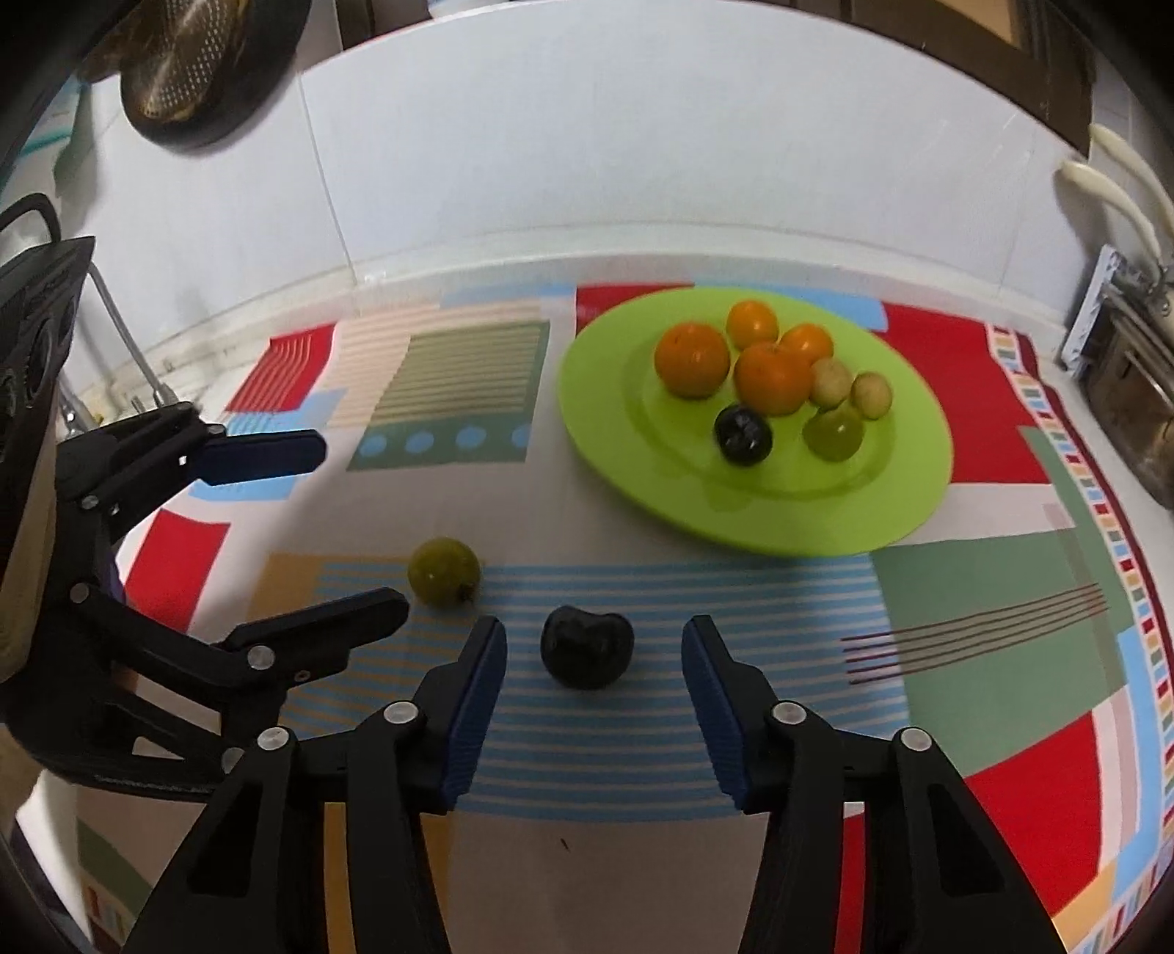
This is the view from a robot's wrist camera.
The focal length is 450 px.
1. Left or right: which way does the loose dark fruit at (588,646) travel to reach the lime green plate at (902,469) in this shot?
Right.
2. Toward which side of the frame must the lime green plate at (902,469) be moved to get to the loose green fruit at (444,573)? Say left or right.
Left.
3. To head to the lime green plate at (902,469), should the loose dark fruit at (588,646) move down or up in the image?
Up.
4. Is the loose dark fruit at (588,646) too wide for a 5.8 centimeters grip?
No.
